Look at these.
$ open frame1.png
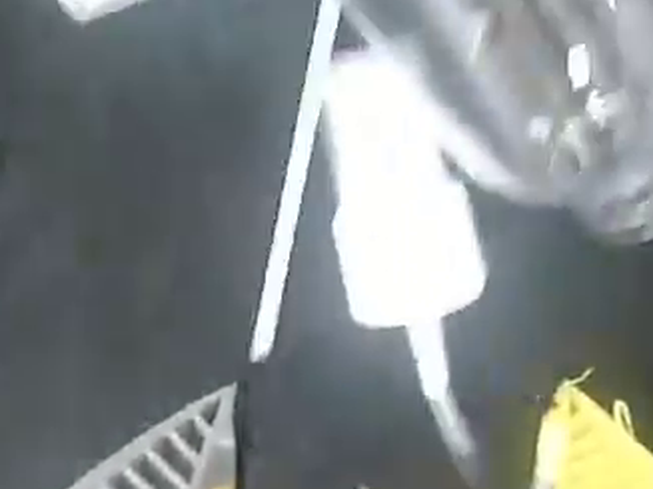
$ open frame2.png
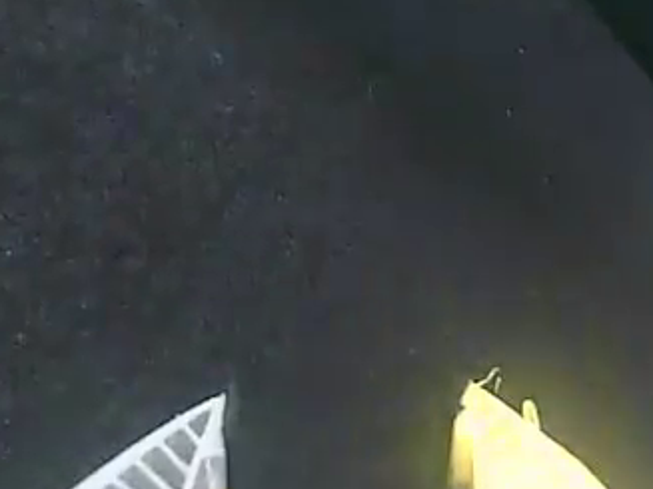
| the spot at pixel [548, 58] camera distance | 359 mm. |
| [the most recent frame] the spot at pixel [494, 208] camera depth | 296 mm. |
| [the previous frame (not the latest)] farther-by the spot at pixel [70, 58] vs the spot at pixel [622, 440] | 44 mm. |
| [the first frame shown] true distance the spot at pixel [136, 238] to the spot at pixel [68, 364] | 29 mm. |
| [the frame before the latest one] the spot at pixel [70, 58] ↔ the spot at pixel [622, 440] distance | 109 mm. |
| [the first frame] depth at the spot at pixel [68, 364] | 176 mm. |
